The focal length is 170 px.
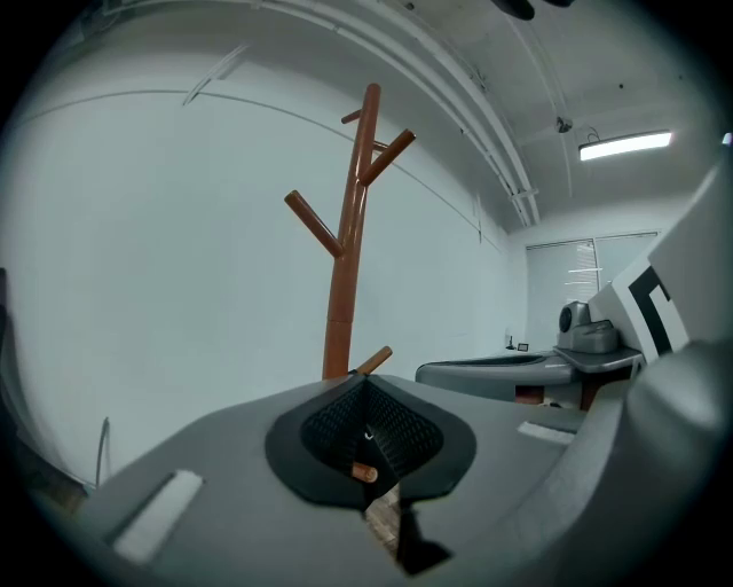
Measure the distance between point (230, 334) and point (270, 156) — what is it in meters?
0.705

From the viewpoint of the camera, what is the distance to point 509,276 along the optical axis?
7.392 feet

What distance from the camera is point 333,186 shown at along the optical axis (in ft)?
2.330

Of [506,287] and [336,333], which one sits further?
[506,287]

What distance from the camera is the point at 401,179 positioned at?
959 millimetres

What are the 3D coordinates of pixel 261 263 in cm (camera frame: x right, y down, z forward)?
(-36.5, -9.9, 55.2)

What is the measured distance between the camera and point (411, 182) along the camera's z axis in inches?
39.89

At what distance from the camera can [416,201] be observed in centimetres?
102.4

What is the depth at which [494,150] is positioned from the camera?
3.513 ft

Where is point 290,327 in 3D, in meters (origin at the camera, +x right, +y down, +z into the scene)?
(-0.277, 0.133, 0.601)

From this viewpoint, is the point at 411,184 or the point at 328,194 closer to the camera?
the point at 328,194

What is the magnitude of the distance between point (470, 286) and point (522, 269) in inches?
65.63

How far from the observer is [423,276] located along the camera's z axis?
101.8 centimetres

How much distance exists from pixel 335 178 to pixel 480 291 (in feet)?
5.243

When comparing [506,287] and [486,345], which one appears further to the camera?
[506,287]

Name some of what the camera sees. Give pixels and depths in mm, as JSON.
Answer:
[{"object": "stand", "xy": [340, 299], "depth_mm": 202}]

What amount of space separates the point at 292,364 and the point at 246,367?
0.167 metres

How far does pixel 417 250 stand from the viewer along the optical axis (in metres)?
1.001
